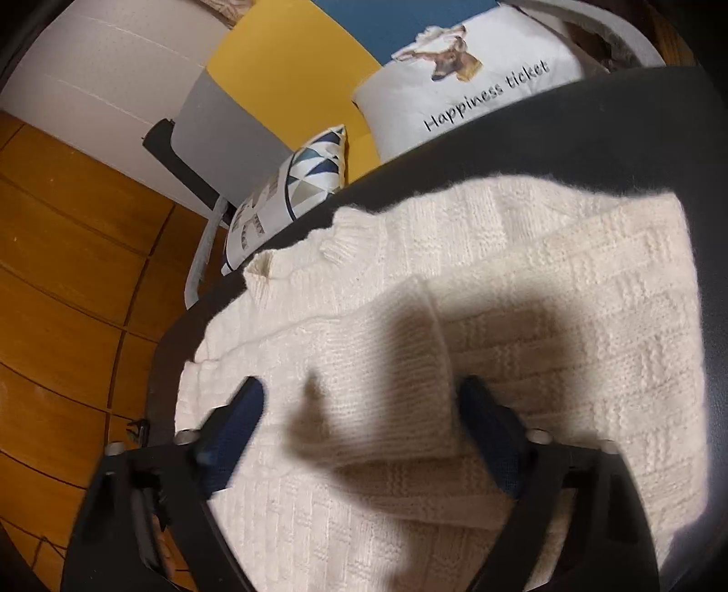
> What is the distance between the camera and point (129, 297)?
38.9 in
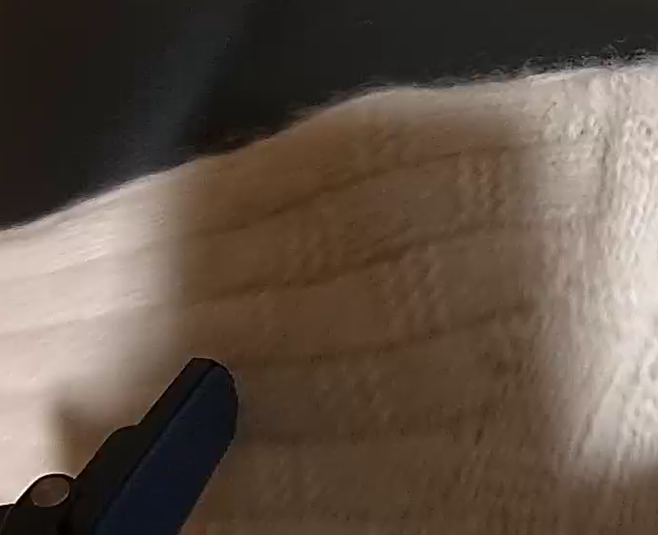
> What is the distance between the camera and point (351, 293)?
4.8 in
